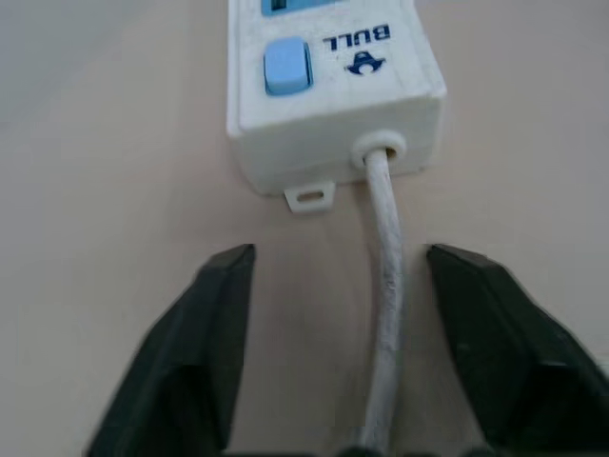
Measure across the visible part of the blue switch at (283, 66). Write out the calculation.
Real span ≈ 1.2 cm
Edges: (264, 68), (308, 64)
Apparent span = √((308 - 264)² + (68 - 64)²) = 44 px
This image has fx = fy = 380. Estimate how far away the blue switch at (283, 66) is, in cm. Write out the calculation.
Distance = focal length × real span / apparent span = 380 × 1.2 / 44 = 10.4 cm
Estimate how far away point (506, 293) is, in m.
0.071
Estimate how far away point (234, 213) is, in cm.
12.7
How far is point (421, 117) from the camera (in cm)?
10.1
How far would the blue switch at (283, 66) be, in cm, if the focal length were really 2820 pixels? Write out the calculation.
Distance = focal length × real span / apparent span = 2820 × 1.2 / 44 = 76.9 cm
